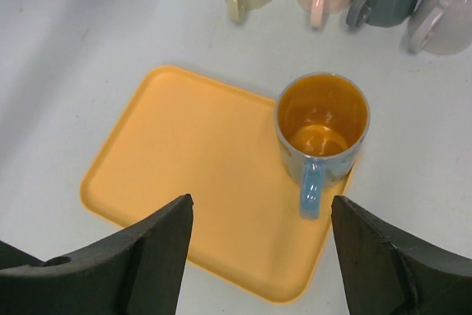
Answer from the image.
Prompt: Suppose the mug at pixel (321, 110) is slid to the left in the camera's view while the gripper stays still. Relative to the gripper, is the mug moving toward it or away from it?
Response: Toward it.

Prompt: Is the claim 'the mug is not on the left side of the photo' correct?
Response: Yes.

